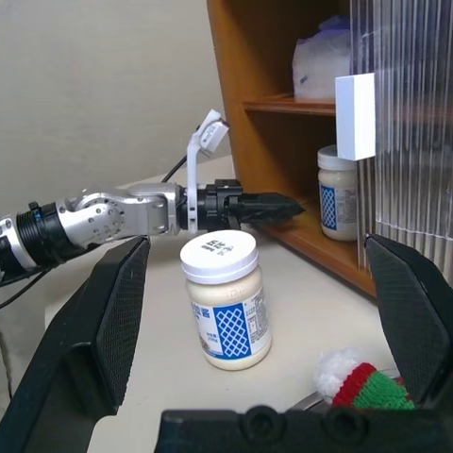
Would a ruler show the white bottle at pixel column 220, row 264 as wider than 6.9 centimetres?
No.
